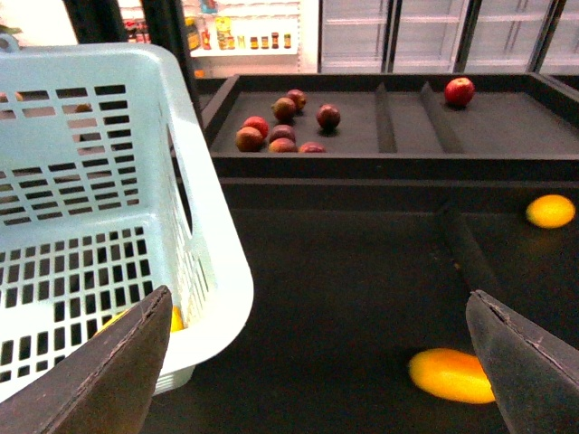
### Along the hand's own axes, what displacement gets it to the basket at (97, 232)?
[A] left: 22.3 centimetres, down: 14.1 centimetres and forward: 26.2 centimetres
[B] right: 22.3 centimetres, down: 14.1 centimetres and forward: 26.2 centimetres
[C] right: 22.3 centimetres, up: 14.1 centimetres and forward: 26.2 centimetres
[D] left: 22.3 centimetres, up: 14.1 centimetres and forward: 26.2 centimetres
A

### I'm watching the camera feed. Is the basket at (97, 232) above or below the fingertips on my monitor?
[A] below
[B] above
B

